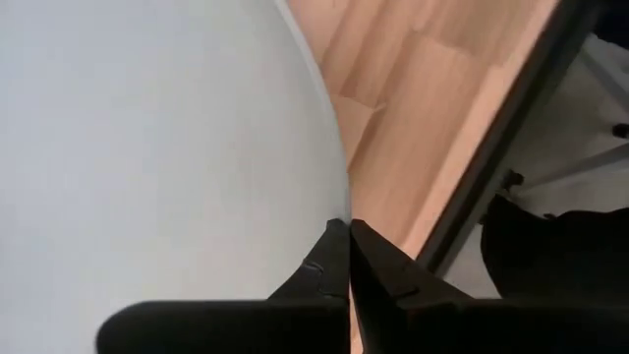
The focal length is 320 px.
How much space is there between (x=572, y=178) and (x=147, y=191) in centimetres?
101.6

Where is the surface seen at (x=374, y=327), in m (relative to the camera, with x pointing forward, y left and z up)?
(0.072, -0.013, -0.033)

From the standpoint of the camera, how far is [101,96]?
14.1 cm

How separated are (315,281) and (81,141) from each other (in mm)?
145

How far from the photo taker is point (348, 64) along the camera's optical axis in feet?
0.452

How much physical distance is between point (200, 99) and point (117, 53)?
3.9 cm

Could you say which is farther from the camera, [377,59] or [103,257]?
[103,257]

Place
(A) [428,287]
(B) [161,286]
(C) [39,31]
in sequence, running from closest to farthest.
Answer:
(A) [428,287] < (C) [39,31] < (B) [161,286]

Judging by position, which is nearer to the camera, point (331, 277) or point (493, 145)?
point (331, 277)

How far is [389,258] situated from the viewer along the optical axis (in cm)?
7.5

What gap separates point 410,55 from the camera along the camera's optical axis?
137mm

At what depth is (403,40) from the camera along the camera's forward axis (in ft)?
0.443

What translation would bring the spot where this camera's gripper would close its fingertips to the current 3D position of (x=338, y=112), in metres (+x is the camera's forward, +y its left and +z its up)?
(0.035, 0.000, 0.049)

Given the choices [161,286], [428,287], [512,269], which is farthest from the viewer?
[512,269]

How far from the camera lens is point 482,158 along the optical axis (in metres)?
0.152

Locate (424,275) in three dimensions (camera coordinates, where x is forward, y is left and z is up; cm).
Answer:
(6.7, -2.3, -2.0)

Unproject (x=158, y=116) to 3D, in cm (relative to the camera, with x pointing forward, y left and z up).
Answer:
(14.3, 7.2, 2.9)

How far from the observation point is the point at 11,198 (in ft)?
0.513

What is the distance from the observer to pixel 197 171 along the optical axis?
0.151m

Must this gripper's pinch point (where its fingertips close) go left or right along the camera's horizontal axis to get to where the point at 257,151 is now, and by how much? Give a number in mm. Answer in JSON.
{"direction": "left", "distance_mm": 36}

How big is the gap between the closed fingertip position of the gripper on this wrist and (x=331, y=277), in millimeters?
44

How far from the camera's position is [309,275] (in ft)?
0.219

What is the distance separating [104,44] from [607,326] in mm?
173

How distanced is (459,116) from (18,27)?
19.1cm

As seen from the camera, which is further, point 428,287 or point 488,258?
point 488,258

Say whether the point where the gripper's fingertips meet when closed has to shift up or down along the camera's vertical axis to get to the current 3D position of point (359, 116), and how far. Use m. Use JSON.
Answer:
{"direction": "up", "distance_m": 0.048}

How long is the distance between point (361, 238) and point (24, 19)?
160mm
